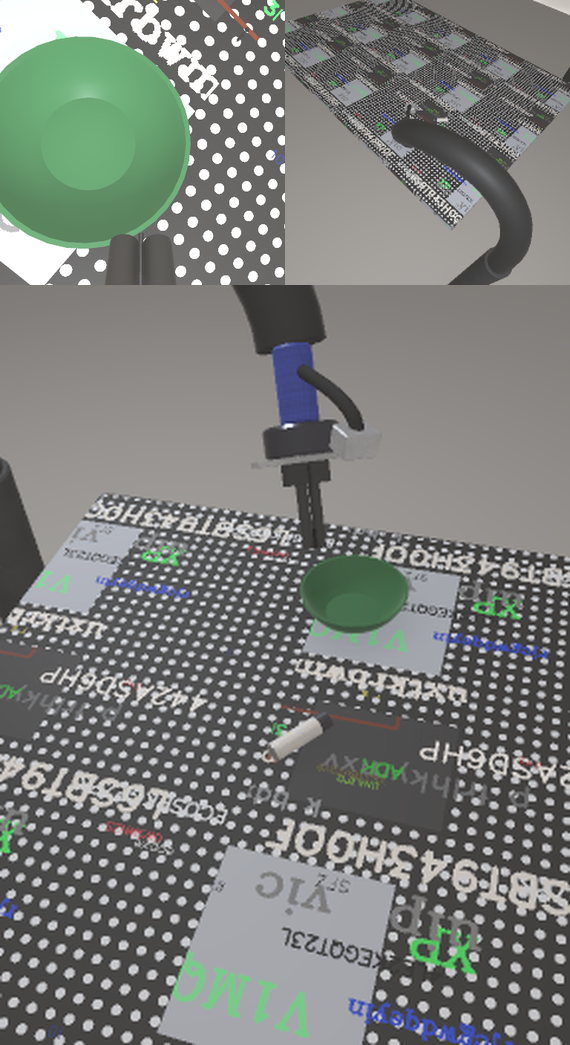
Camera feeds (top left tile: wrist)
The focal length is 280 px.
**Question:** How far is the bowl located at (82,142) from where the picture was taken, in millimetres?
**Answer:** 186

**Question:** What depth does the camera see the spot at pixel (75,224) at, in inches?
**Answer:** 6.5

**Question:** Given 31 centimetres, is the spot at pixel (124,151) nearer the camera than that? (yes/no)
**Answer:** yes

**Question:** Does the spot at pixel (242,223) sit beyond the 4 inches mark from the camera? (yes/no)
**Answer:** yes

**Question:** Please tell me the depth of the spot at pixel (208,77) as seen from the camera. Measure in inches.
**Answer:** 8.2

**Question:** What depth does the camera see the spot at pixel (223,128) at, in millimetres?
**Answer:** 209

